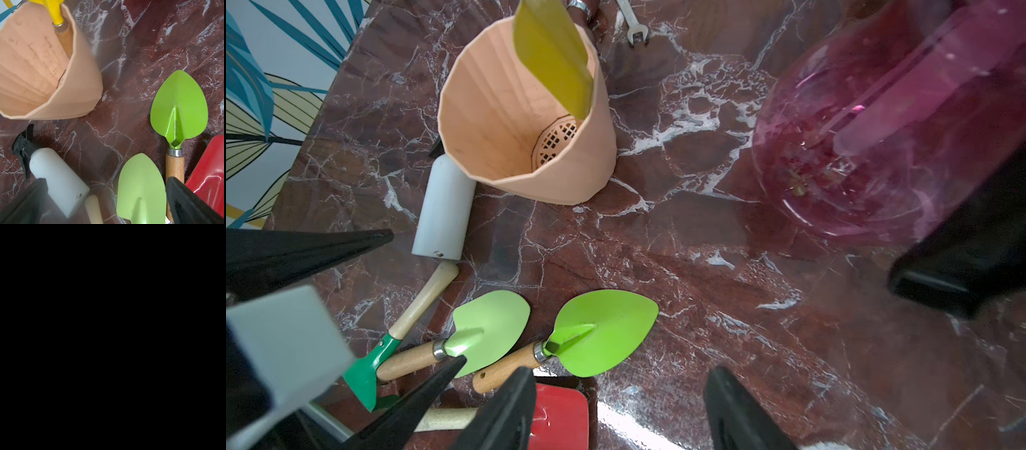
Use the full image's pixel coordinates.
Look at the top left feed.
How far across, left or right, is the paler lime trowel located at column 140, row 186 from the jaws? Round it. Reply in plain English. 5 centimetres to the right, more or less.
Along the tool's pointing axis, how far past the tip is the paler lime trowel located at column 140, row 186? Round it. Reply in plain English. 6 centimetres more.
